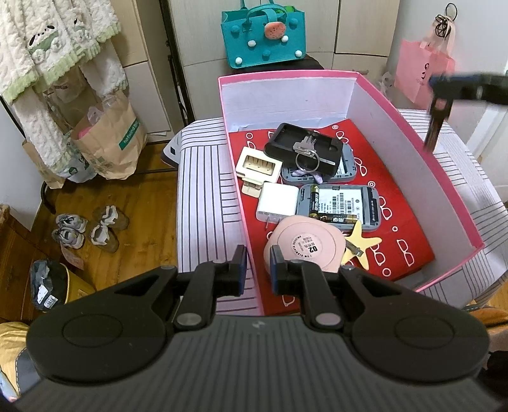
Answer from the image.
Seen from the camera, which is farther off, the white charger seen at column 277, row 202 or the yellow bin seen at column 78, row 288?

the yellow bin

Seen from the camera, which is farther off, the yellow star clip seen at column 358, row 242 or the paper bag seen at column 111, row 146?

the paper bag

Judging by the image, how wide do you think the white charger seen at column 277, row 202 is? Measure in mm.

approximately 42 mm

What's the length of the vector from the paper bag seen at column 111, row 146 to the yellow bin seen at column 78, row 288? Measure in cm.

approximately 60.5 cm

